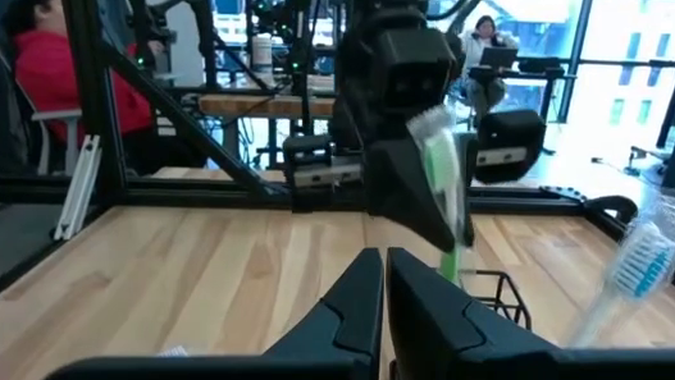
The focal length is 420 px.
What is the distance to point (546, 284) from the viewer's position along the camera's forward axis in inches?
17.93

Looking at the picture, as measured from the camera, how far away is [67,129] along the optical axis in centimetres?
188.0

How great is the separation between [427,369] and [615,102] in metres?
5.034

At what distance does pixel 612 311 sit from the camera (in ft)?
0.548

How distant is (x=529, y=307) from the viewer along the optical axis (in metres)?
0.414

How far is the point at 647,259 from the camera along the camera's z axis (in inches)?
6.14

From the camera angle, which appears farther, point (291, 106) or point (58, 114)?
point (58, 114)

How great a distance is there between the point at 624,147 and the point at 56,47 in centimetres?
420.6

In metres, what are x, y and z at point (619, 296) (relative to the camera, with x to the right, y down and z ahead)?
(0.114, 0.043, 0.163)

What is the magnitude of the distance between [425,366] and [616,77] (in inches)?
197.87

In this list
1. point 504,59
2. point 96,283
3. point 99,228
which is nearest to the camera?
point 96,283

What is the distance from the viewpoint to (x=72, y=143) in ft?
6.225

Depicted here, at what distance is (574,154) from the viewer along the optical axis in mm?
3737

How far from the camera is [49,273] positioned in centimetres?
45.5

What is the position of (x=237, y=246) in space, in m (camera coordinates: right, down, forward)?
(-0.124, 0.070, 0.525)

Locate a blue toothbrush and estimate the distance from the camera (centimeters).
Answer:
(637,265), 15.8 centimeters

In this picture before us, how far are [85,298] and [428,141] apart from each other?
377 millimetres

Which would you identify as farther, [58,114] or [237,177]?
[58,114]
